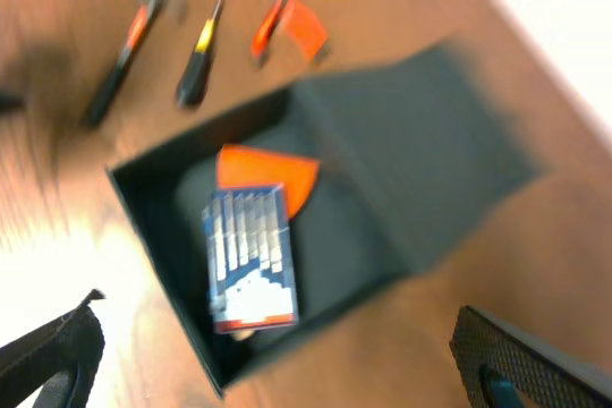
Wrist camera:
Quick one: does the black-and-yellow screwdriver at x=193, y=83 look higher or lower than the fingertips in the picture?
higher

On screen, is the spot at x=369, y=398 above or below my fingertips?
below

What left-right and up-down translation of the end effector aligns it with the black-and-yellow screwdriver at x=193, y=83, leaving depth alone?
9cm to the left / 2cm up

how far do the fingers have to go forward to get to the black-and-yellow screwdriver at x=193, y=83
approx. 34cm

